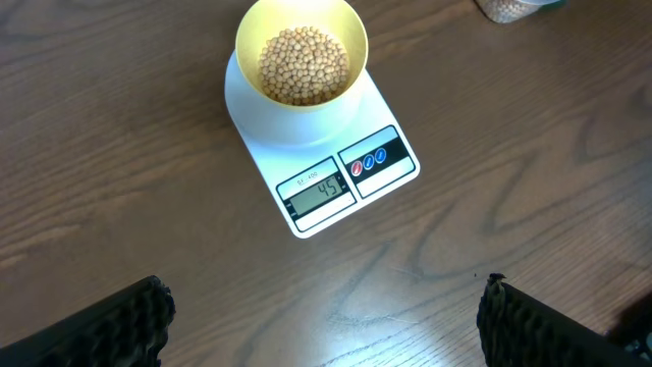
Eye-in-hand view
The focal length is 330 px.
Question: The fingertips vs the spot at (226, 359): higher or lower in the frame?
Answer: Higher

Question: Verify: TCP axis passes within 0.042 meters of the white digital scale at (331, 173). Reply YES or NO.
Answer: NO

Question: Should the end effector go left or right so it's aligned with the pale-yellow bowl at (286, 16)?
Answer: Left

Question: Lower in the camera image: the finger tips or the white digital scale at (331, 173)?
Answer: The finger tips

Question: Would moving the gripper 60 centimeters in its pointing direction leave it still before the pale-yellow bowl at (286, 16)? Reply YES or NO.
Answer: NO

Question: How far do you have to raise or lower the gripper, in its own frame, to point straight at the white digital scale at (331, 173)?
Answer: Down: 6.9 centimeters

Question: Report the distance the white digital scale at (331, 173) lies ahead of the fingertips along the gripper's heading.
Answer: 24.2 centimeters

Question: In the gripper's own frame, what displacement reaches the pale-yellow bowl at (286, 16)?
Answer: Left: 4.2 centimeters, up: 7.7 centimeters, forward: 29.7 centimeters

